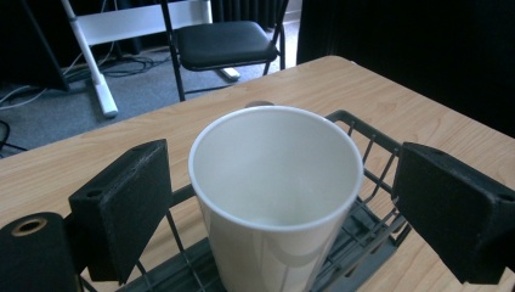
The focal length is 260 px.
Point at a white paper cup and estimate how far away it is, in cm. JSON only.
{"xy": [276, 183], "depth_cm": 16.1}
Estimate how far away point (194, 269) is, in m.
0.177
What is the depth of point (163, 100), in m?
1.472
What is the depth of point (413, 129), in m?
0.362
